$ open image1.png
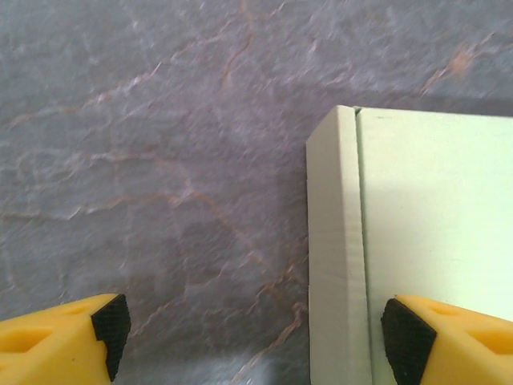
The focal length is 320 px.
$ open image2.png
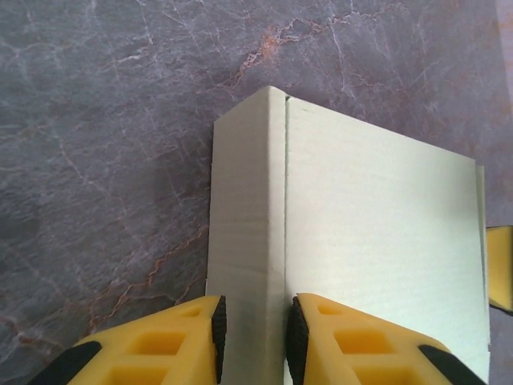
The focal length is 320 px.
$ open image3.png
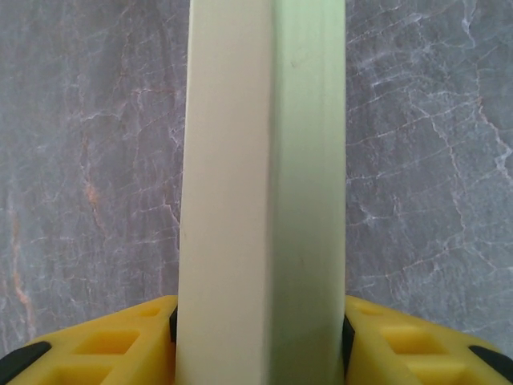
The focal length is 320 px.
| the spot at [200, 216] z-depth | 7.5 centimeters |
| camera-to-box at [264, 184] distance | 6.9 centimeters |
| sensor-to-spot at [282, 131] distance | 7.0 centimeters |
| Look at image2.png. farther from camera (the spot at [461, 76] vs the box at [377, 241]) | the spot at [461, 76] |
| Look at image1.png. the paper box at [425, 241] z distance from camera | 10.3 centimeters |
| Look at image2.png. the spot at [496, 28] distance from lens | 49.4 centimeters |
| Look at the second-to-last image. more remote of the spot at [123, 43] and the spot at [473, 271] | the spot at [473, 271] |
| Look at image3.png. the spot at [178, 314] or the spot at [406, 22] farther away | the spot at [406, 22] |
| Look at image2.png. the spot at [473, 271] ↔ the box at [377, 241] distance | 8.5 centimeters |
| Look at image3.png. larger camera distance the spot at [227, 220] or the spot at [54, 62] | the spot at [54, 62] |
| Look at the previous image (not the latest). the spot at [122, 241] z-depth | 10.2 centimeters |
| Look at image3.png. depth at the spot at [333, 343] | 7.2 centimeters |
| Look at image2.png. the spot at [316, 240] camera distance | 9.9 centimeters |
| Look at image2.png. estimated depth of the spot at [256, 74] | 14.7 centimeters |
